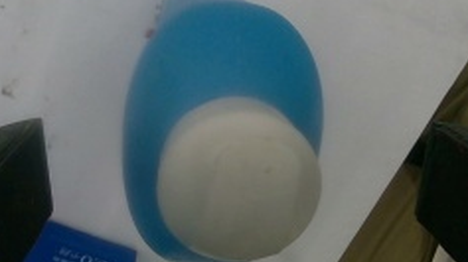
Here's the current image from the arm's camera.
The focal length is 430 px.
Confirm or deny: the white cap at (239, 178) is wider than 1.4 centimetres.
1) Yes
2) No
1

